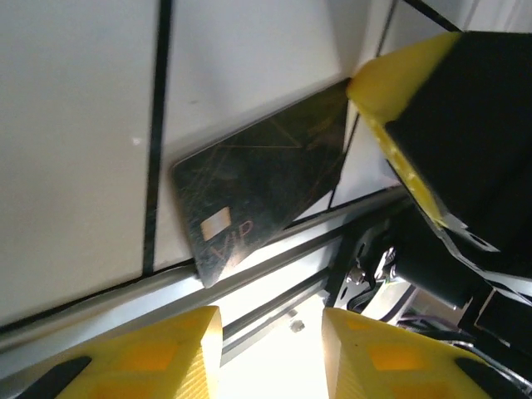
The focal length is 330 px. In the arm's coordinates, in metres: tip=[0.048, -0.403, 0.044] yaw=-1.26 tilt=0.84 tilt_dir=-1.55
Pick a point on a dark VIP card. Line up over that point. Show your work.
Dark VIP card: at (243, 189)
Where the gripper would land: (198, 261)
Offset right in the image ~ 0.021 m
Offset up in the image ~ 0.019 m
Image right, in the arm's axes = (cos(yaw), sin(yaw)) = (cos(-1.26), sin(-1.26)) = (0.306, -0.952)
Image up, in the arm's axes = (-sin(yaw), cos(yaw)) = (0.952, 0.306)
Move = offset right * image right + offset up * image up = 0.021 * (0.306, -0.952) + 0.019 * (0.952, 0.306) = (0.025, -0.014) m
Goal = tip + move = (0.048, -0.403) + (0.025, -0.014) = (0.073, -0.417) m
Length of the move = sqrt(0.025**2 + (-0.014)**2) = 0.029 m
Lined up already (within 0.02 m)? 0.029 >= 0.02, so no
